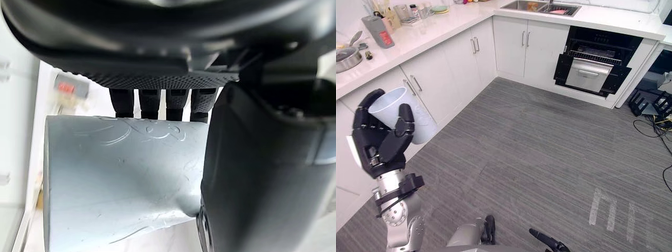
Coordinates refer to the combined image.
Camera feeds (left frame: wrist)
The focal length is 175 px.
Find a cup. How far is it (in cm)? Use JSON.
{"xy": [118, 182], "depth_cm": 8.1}
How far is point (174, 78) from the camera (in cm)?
6.9
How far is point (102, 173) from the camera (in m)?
0.079
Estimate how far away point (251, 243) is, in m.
0.059
